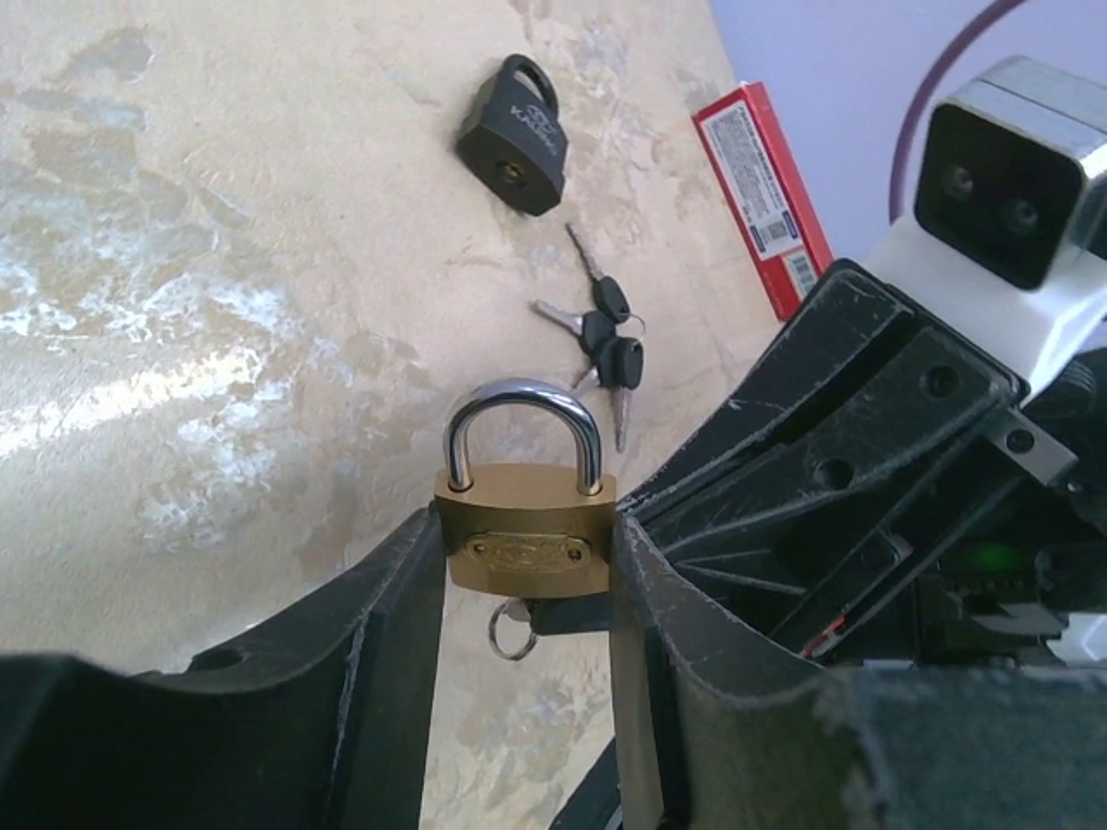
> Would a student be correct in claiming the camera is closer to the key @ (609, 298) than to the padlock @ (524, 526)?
No.
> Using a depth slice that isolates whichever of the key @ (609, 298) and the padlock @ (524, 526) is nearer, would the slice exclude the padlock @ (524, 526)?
No.
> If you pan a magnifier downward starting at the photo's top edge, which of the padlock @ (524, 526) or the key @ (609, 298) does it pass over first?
The key.
